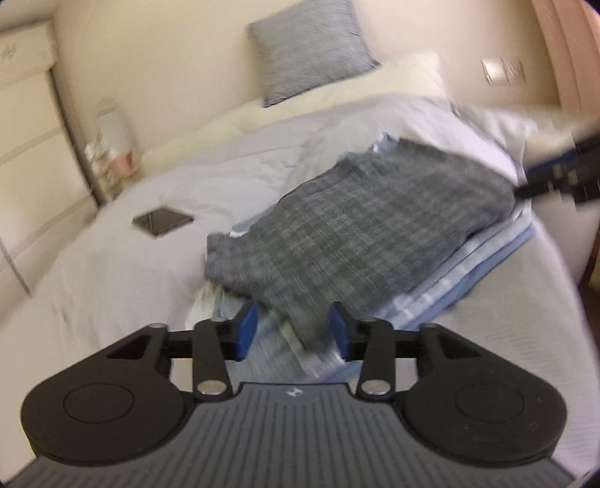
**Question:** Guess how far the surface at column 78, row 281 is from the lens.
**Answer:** 42.5 cm

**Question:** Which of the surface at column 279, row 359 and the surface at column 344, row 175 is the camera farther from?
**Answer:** The surface at column 344, row 175

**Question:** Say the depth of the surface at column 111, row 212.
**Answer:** 60.1 cm

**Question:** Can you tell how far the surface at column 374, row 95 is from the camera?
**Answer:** 71.6 cm

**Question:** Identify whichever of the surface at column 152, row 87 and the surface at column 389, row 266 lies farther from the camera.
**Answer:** The surface at column 152, row 87

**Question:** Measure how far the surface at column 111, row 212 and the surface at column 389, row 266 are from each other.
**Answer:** 68.2 cm

